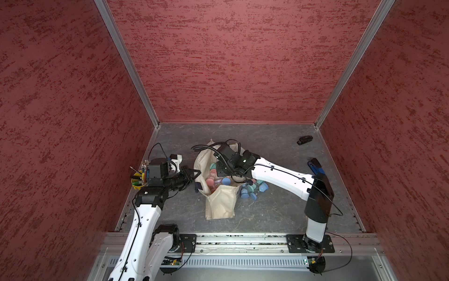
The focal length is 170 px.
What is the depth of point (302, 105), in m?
1.142
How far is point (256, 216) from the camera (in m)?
0.834
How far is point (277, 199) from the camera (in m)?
0.887
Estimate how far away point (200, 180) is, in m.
0.734
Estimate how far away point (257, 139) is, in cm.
114.6
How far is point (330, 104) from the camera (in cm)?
110.8
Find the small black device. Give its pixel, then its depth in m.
(303, 140), 1.100 m
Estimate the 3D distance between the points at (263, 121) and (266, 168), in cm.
76.8
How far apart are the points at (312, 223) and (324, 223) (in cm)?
9.7
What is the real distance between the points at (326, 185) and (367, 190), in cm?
54.0
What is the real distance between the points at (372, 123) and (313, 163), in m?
0.338
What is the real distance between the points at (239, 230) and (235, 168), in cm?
38.4
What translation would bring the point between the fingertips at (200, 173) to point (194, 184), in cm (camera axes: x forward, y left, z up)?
-4.9, 1.6, -3.9
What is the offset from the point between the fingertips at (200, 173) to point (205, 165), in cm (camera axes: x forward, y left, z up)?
8.1, -0.8, 2.2
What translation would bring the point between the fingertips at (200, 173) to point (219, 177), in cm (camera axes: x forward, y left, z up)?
-4.0, -8.5, -1.0
